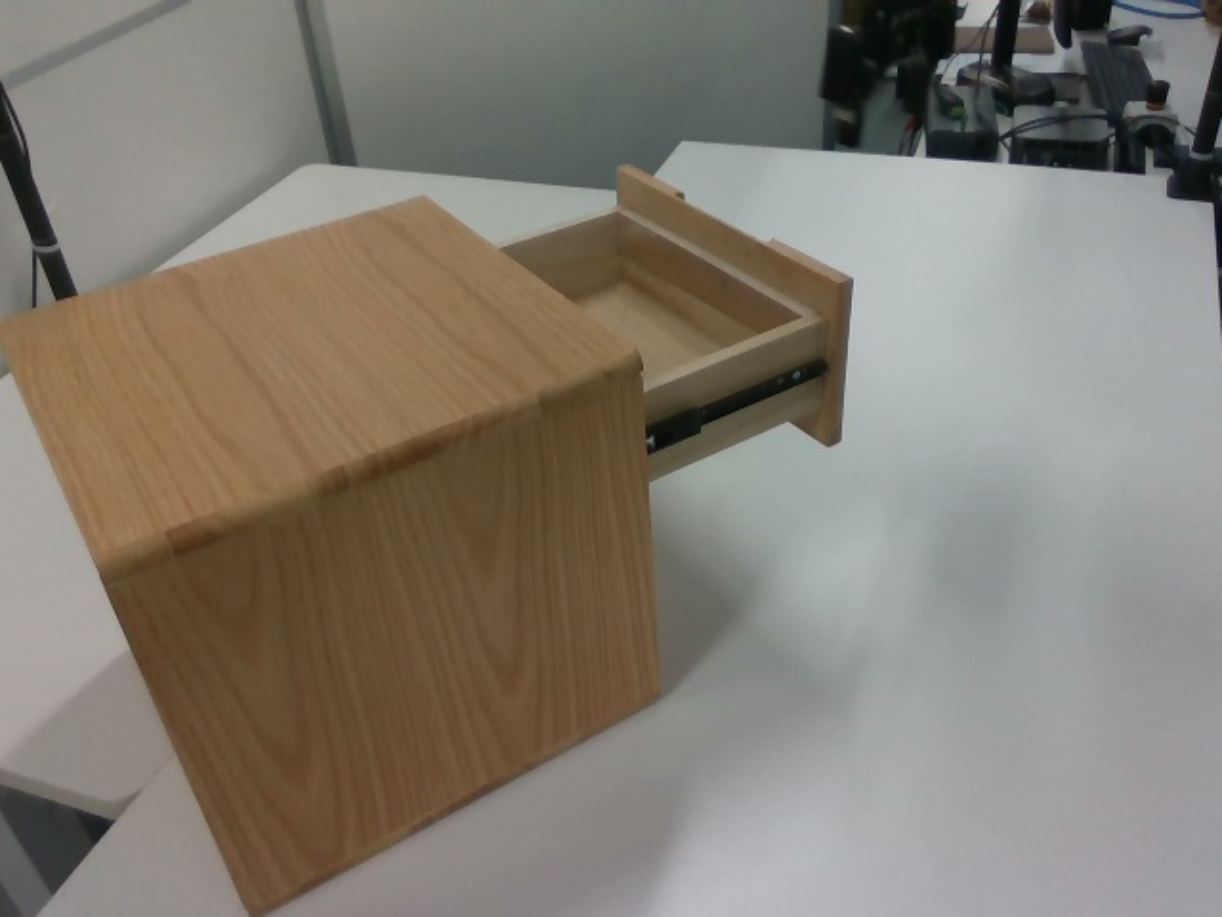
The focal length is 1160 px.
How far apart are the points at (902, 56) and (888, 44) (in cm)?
3.0
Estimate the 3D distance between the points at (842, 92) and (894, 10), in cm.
7.3
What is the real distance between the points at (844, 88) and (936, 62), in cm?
12.5
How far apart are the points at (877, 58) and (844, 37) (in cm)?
4.6
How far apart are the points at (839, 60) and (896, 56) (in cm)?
6.4
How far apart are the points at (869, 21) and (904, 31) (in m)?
0.040
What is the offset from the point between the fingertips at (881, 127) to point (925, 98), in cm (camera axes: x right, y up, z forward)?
4.0, 2.7, 0.5
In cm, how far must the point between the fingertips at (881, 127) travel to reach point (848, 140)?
5.6
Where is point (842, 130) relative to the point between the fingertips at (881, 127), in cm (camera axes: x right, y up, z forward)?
-4.1, -1.3, -3.5
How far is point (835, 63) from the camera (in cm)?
95.7
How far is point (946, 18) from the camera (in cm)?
100.6
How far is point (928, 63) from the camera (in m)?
1.020
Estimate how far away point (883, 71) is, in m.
0.972
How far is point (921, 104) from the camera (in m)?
1.049
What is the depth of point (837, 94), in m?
0.969
